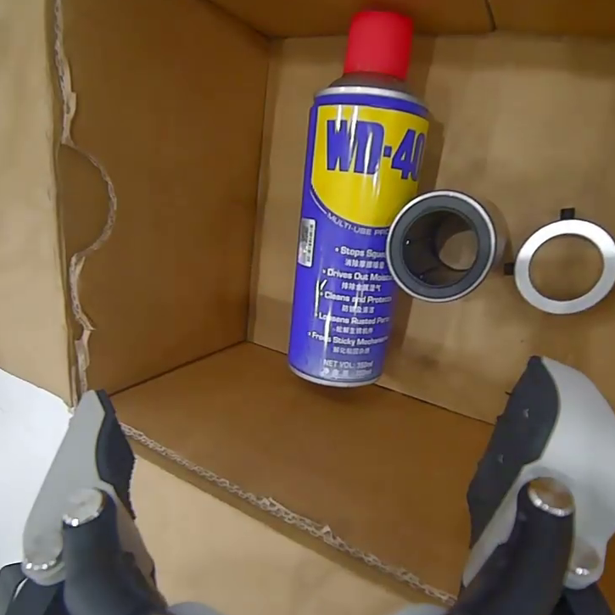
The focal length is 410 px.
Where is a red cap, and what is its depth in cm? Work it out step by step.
Position in the image: (380, 45)
Opposite edges: (347, 39), (411, 47)
Apparent size = √((411 - 347)² + (47 - 39)²) = 64 px
Actual size ≈ 3.2 cm
Depth = focal length × actual size / apparent size = 410 × 3.2 / 64 = 20.5 cm
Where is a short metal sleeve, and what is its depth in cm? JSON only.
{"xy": [444, 248], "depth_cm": 23.6}
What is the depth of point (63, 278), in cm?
19.5
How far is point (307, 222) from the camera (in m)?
0.22
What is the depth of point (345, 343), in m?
0.24
